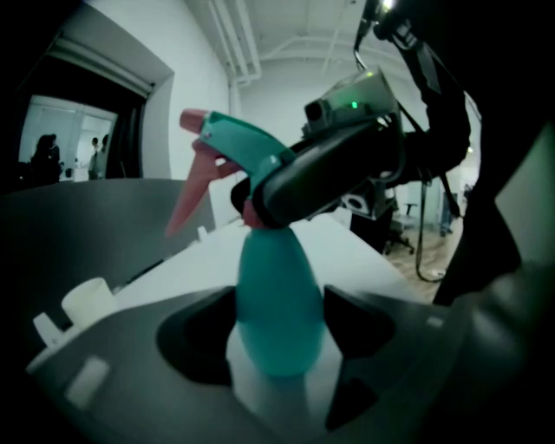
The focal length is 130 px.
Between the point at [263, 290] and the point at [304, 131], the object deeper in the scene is the point at [304, 131].
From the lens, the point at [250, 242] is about 7.9 cm away.
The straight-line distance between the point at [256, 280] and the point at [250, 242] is 2.3 cm.
